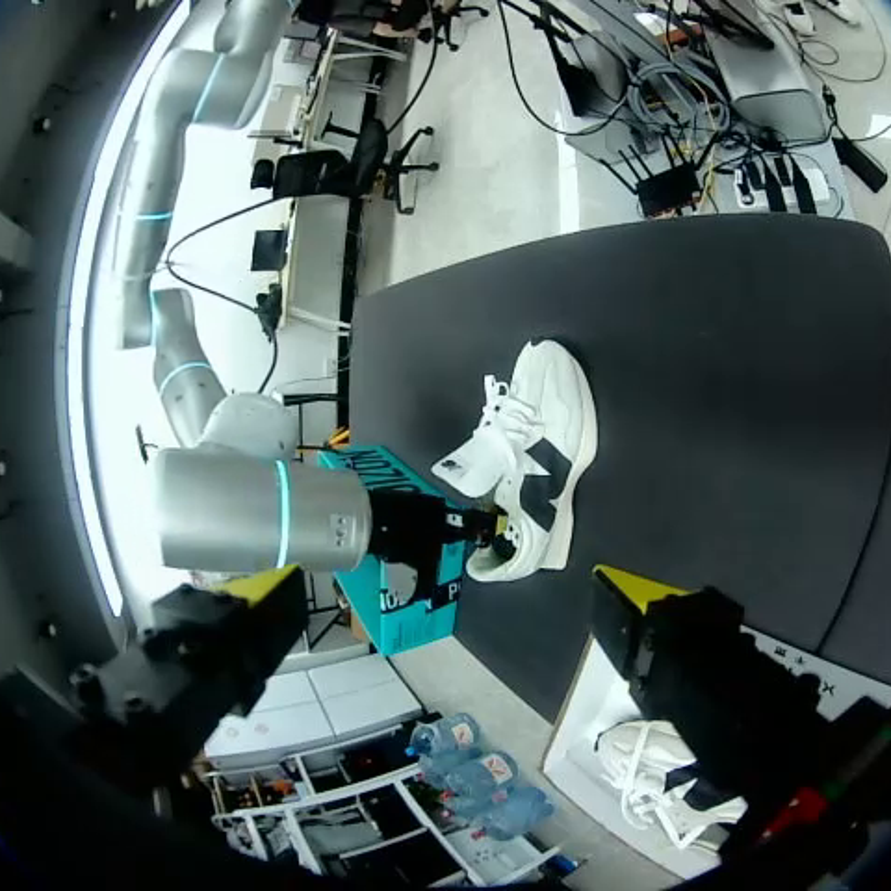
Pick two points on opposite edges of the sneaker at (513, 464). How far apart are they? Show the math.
Actual size ≈ 28.4 cm
Edges: (483, 580), (546, 341)
Size in the image = √((546 - 483)² + (580 - 341)²) = 247 px
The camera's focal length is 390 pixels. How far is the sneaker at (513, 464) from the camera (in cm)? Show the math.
Depth = focal length · actual size / size in the image = 390 · 28.4 / 247 = 44.8 cm
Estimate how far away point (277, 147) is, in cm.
245.9
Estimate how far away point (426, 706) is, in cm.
267.9
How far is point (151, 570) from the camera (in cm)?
279.8
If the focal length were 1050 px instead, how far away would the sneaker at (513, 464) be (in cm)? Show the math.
Depth = focal length · actual size / size in the image = 1050 · 28.4 / 247 = 120.7 cm
